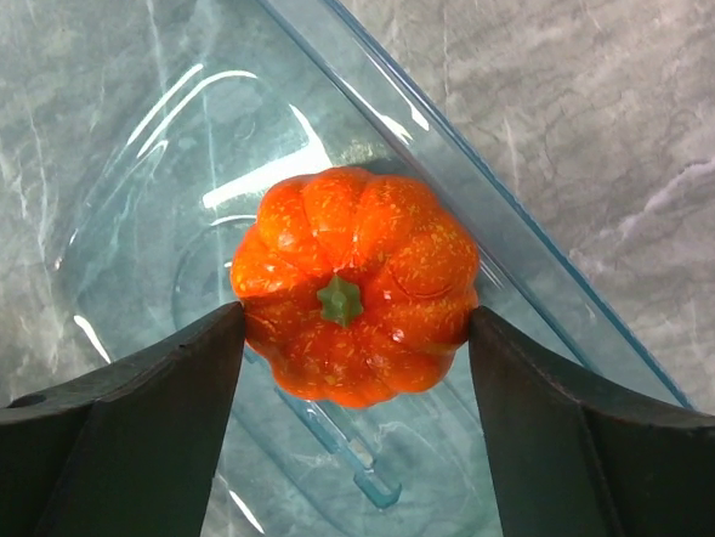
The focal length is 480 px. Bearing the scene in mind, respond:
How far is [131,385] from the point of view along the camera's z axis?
0.086m

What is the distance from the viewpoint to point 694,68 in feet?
0.464

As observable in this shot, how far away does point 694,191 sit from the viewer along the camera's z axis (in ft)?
0.494

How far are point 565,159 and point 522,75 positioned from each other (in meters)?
0.032

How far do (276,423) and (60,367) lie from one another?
0.134m

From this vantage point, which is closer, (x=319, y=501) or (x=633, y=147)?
(x=633, y=147)

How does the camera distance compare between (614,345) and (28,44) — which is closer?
(614,345)

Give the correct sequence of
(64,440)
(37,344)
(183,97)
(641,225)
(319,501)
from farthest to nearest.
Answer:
1. (37,344)
2. (319,501)
3. (183,97)
4. (641,225)
5. (64,440)

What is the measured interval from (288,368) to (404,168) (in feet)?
0.280

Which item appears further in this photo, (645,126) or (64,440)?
(645,126)

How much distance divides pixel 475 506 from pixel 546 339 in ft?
0.280

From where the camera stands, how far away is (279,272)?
13.7 centimetres

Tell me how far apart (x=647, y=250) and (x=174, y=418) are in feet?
0.507

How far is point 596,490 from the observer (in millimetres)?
64

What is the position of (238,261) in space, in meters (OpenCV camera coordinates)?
(-0.035, -0.002, 0.143)

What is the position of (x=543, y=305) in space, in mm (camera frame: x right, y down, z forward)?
(69, 14, 176)

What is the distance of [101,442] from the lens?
7.5 cm

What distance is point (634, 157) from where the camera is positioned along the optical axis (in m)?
0.153

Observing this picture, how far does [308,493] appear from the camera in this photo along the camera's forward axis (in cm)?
23.7

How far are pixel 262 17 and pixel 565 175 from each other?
0.126 m

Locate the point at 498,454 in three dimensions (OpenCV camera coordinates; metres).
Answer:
(0.034, 0.045, 0.114)

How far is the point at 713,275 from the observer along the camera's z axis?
0.155 metres

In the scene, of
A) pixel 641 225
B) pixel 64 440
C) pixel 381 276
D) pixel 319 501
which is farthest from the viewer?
pixel 319 501
